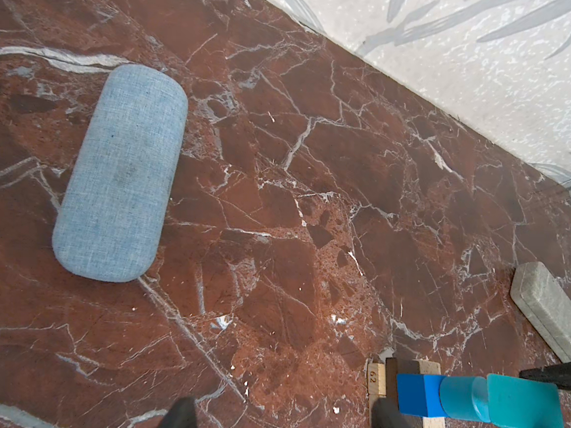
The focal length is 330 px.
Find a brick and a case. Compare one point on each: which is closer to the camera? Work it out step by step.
Brick: pixel (553, 310), depth ≈ 46.4 cm
Case: pixel (121, 172), depth ≈ 22.1 cm
Comparison: 22.1 < 46.4
Closer to the camera: case
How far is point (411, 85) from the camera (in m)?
0.55
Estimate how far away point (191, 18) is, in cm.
34.0
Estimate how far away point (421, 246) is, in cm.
41.5
